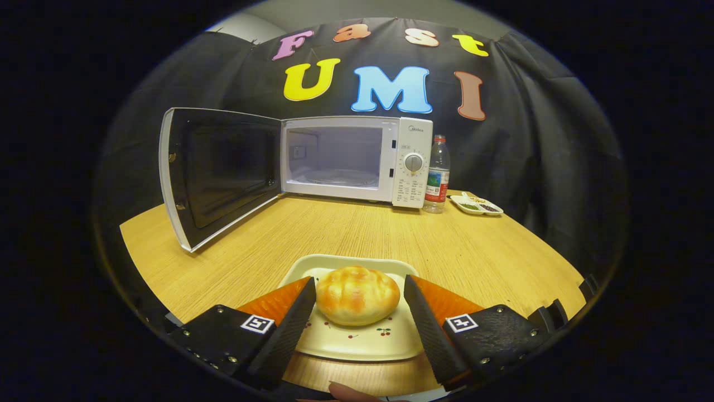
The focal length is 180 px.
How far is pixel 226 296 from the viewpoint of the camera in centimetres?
15.2

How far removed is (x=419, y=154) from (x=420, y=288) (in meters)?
0.342

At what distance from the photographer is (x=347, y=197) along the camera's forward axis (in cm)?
47.6

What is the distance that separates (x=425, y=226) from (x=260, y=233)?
1.076 ft

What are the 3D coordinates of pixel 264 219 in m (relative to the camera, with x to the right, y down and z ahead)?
(-0.214, 0.029, 0.365)

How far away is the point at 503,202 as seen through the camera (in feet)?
2.222

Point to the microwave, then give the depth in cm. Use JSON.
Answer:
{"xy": [357, 159], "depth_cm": 56.9}

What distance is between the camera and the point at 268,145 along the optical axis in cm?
40.2

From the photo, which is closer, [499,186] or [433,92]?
[433,92]

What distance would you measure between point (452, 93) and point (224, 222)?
944 millimetres

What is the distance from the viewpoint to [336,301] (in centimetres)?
12.8

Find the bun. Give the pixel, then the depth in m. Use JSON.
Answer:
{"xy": [357, 295], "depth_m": 0.130}

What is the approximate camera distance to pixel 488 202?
1.677ft

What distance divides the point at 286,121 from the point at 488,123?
32.01 inches

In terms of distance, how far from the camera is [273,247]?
268 mm

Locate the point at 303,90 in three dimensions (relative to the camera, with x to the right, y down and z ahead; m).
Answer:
(-0.283, -0.652, 0.677)

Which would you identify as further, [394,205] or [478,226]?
[394,205]

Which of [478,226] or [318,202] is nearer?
[478,226]

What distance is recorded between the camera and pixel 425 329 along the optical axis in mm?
77
